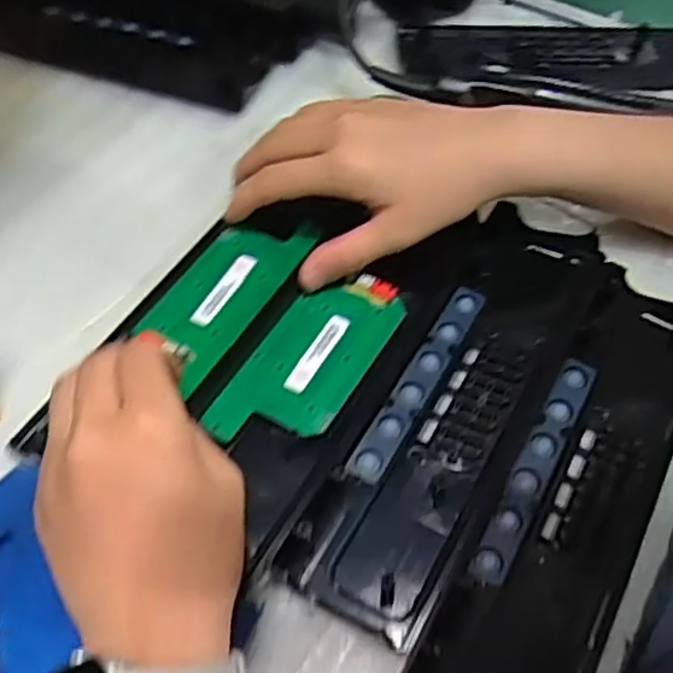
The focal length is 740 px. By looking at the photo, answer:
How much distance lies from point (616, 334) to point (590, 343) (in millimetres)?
15

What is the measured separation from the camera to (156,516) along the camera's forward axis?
0.257m

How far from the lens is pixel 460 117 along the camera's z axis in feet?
1.230

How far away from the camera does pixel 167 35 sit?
531 mm

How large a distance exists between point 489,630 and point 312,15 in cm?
40.6

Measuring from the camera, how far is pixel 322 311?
0.395 meters

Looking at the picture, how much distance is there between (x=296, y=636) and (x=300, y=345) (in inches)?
5.58

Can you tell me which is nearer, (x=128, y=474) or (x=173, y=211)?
(x=128, y=474)

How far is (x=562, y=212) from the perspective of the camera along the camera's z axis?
1.431 feet

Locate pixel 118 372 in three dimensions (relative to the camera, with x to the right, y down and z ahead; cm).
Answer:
(-8.4, 1.4, 28.7)

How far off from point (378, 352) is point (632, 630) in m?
0.171

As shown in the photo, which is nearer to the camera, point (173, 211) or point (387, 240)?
point (387, 240)

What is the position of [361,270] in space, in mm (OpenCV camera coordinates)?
(13, -35, 397)

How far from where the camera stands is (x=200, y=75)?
51.2 centimetres

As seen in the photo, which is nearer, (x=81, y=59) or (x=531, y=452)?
(x=531, y=452)

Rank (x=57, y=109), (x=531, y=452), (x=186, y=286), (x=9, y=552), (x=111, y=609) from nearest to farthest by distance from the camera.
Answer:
(x=111, y=609) < (x=9, y=552) < (x=531, y=452) < (x=186, y=286) < (x=57, y=109)

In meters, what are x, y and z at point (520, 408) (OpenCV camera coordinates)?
(0.091, 0.035, 0.367)

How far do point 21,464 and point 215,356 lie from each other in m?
0.103

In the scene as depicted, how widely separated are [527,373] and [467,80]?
0.195 m

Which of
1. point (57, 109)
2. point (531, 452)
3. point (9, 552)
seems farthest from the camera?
point (57, 109)

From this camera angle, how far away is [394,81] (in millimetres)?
473

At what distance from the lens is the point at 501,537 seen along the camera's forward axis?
0.332 metres

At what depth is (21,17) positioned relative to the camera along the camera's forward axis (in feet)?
1.784
